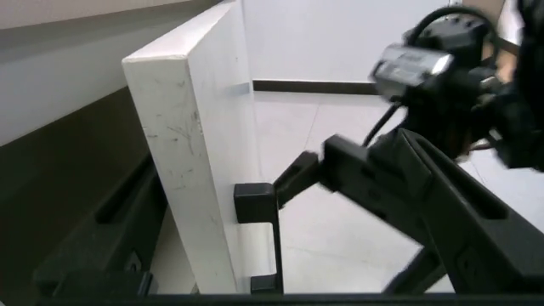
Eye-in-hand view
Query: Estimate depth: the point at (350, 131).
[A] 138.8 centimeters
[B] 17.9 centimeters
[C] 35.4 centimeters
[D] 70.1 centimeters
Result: A
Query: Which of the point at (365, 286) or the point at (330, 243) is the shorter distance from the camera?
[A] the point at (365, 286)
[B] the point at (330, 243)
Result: A
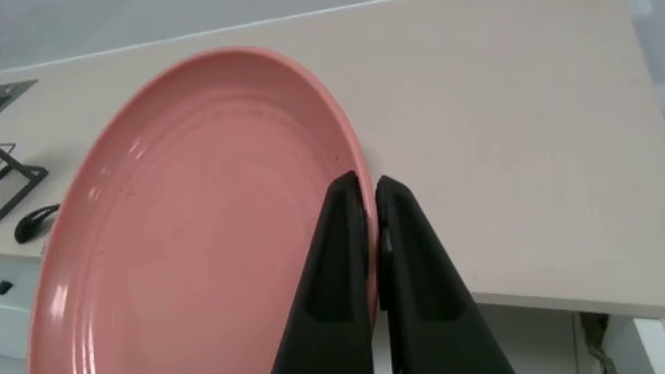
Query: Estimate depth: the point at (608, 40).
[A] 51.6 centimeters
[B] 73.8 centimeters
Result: A
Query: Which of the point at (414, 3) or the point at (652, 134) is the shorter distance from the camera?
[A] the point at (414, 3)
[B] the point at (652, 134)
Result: B
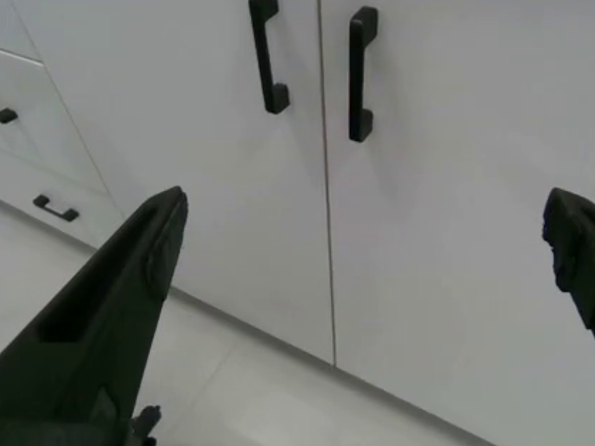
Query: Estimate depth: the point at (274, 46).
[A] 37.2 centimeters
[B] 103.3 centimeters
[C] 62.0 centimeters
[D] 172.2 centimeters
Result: A
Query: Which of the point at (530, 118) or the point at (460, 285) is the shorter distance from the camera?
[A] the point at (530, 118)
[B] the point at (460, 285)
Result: A
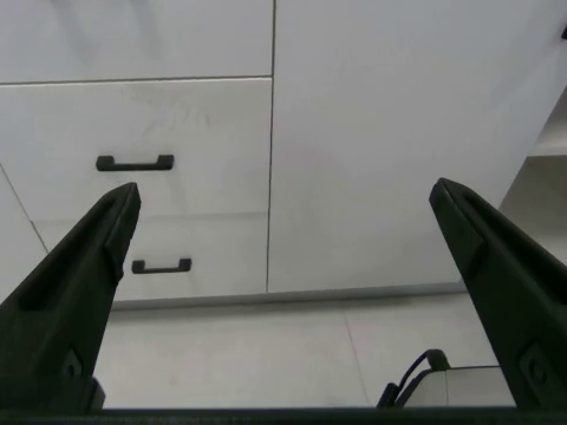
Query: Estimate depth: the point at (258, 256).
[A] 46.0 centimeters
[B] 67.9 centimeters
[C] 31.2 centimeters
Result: B
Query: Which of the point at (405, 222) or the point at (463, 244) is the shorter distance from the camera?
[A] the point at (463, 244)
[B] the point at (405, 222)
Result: A
